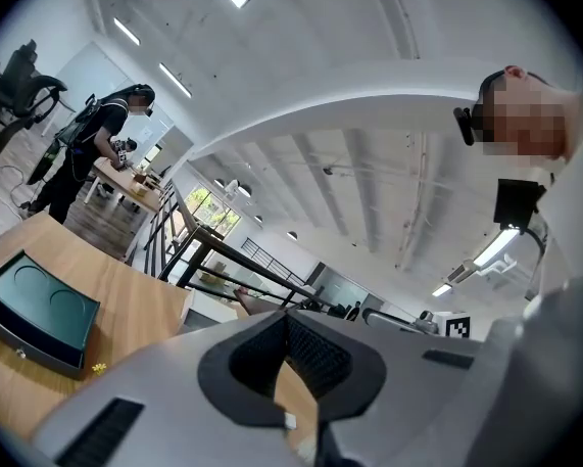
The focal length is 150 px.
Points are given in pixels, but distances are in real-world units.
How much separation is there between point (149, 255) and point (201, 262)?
1.05 metres

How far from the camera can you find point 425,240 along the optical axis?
314.3 cm

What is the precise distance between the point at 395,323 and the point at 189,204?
7898 millimetres

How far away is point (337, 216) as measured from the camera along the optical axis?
550.8 centimetres

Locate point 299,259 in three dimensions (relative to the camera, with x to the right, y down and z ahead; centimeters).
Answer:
(37.7, 116.8, 697.3)

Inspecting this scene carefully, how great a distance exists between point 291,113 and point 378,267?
6.12m

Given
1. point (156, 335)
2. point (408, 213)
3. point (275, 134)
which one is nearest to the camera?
point (156, 335)

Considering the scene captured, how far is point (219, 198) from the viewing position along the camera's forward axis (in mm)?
6655

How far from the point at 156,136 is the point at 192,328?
535.2cm

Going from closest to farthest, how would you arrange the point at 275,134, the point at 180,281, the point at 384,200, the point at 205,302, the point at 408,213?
1. the point at 205,302
2. the point at 180,281
3. the point at 275,134
4. the point at 408,213
5. the point at 384,200

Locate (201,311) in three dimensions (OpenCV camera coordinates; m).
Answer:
(-0.358, 0.316, 0.526)

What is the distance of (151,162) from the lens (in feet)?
14.77

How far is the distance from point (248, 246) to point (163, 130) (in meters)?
5.63

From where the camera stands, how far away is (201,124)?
12.070 feet

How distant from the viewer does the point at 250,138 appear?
1767 millimetres

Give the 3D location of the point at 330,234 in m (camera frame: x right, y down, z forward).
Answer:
(1.742, 0.048, 6.840)

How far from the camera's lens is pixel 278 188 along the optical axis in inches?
239.41

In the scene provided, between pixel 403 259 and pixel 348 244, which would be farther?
pixel 348 244

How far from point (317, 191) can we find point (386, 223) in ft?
7.55

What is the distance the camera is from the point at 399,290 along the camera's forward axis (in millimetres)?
4920

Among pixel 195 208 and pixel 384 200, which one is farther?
pixel 195 208

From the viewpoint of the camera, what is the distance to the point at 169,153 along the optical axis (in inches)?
188.04

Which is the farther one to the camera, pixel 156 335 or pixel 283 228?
pixel 283 228
